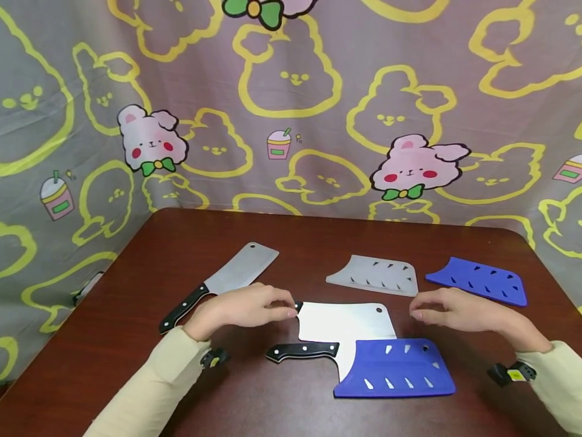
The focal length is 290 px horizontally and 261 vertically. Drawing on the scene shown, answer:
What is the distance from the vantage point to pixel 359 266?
64.6 centimetres

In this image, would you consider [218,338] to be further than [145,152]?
No

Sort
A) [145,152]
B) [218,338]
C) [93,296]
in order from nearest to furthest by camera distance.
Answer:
[218,338]
[93,296]
[145,152]

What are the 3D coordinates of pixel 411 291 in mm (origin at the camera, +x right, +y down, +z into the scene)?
(253, 168, 593)

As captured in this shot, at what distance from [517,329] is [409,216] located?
1.363ft

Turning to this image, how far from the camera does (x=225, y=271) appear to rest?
63.6 centimetres

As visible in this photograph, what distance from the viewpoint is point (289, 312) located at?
45.0 cm

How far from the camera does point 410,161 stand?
0.633m

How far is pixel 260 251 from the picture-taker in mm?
685

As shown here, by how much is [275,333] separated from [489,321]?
1.121 ft

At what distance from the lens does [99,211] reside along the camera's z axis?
22.17 inches

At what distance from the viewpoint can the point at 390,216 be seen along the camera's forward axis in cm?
75.4

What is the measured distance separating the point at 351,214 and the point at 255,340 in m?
0.427

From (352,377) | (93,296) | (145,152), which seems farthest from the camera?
(145,152)

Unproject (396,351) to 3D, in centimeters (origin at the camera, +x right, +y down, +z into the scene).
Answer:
(18.3, 25.7, 49.3)

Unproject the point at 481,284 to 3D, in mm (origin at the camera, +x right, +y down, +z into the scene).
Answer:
(405, 156, 601)

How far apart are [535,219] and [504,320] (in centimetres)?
44.8

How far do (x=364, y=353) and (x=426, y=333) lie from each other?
12.9 centimetres

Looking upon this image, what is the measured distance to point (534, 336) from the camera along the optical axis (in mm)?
368

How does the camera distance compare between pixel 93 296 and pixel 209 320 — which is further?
pixel 93 296

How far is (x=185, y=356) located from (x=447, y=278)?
540mm

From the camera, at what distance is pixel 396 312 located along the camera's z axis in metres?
0.562

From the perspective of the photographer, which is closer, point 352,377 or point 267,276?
point 352,377
